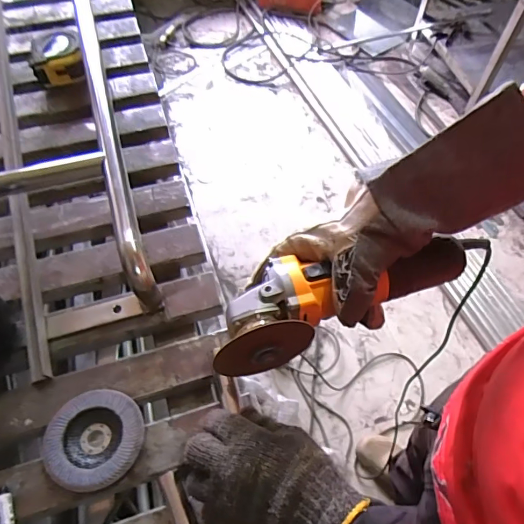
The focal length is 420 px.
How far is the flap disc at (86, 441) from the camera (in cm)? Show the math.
Opposite edges: (42, 441), (144, 441)
True size ≈ 9.8 cm
Size in pixels = 144 - 42 = 102 px
Distance = focal length * true size / size in pixels = 420 * 9.8 / 102 = 40.4 cm
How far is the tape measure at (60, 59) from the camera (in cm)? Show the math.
Opposite edges: (56, 30), (56, 87)
True size ≈ 8.4 cm
Size in pixels = 87 - 30 = 57 px
Distance = focal length * true size / size in pixels = 420 * 8.4 / 57 = 61.9 cm
